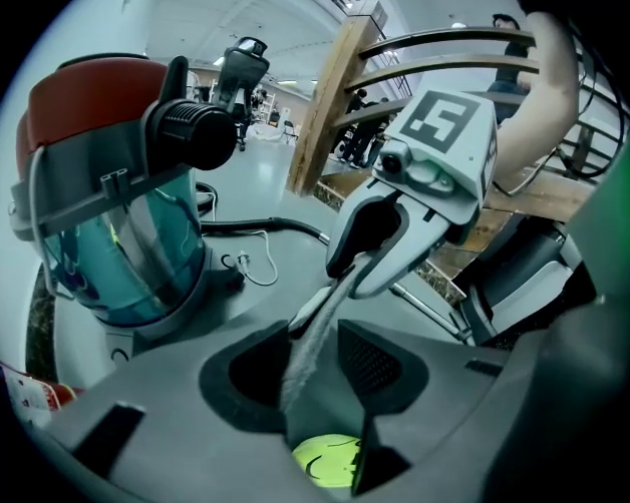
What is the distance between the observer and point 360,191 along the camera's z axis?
15.1 cm

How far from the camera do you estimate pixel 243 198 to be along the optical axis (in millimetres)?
705

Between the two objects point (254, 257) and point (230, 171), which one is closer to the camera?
point (254, 257)

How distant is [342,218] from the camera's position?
15.8 centimetres

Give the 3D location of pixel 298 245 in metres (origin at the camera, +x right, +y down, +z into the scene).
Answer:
(-0.065, -0.022, 0.594)

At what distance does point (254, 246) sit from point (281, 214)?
0.263 meters

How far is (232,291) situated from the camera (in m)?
0.375

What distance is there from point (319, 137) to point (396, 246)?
84.3 cm

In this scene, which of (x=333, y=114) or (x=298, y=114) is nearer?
(x=333, y=114)

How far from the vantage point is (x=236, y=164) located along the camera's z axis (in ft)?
3.400

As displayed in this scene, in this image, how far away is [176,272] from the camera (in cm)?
20.1

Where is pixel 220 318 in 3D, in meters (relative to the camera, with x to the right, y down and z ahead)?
(-0.229, 0.163, 0.315)

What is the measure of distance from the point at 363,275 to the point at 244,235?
0.508 metres

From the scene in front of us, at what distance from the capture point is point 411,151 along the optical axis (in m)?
0.098

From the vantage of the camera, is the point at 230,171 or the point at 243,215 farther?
the point at 230,171

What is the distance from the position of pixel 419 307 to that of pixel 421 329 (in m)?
0.095

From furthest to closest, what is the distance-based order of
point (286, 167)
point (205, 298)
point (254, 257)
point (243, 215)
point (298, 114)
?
point (298, 114) > point (286, 167) > point (243, 215) > point (254, 257) > point (205, 298)

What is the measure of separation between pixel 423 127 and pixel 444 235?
9.0cm

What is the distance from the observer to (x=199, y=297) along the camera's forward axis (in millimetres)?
265

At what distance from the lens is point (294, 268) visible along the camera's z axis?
511 mm

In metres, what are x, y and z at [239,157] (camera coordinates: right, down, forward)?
(-0.709, -0.880, 1.191)

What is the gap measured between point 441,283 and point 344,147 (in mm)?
3441

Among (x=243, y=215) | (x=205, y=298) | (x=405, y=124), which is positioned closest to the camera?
(x=405, y=124)
